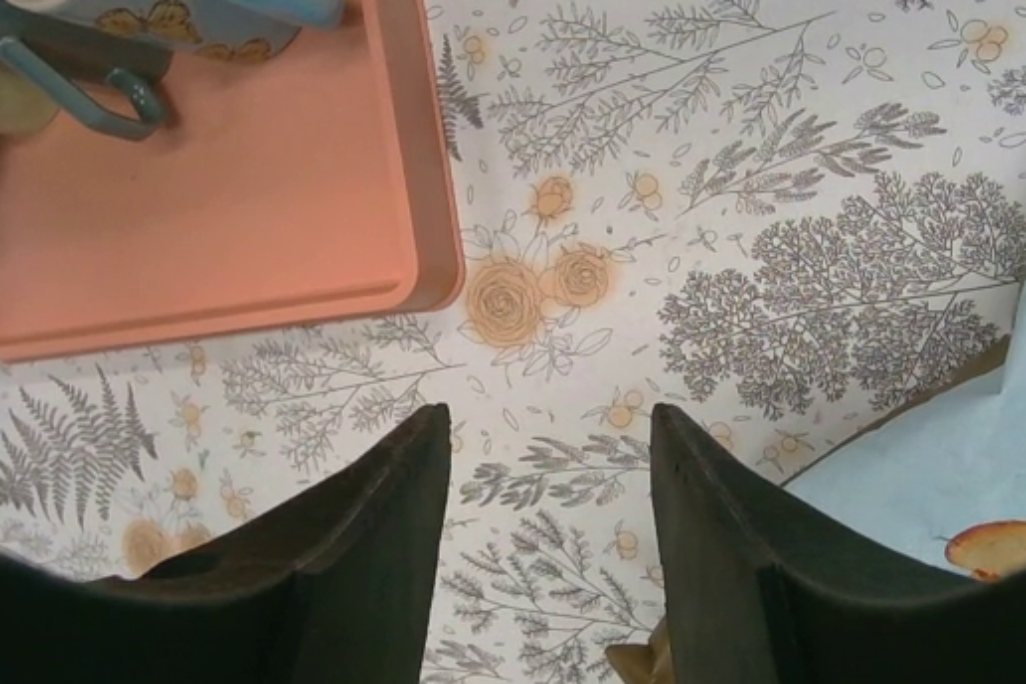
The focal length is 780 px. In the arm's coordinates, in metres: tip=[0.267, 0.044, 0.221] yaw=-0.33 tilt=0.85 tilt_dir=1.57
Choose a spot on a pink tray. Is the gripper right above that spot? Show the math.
Pink tray: pixel (291, 201)
Where the gripper would land: (720, 328)
Gap right in the image ~ -0.215 m
Gap up in the image ~ 0.060 m
Image right, in the arm's axes = (cos(yaw), sin(yaw)) = (cos(-0.33), sin(-0.33)) = (0.946, -0.324)
Image up, in the arm's axes = (-sin(yaw), cos(yaw)) = (0.324, 0.946)
Move = gap right * image right + gap up * image up = -0.215 * (0.946, -0.324) + 0.060 * (0.324, 0.946) = (-0.184, 0.126) m
Goal = tip + move = (0.267, 0.044) + (-0.184, 0.126) = (0.083, 0.170) m
Length of the move = sqrt((-0.184)**2 + 0.126**2) = 0.223 m
Lined up (within 0.02 m)? 0.223 >= 0.02, so no
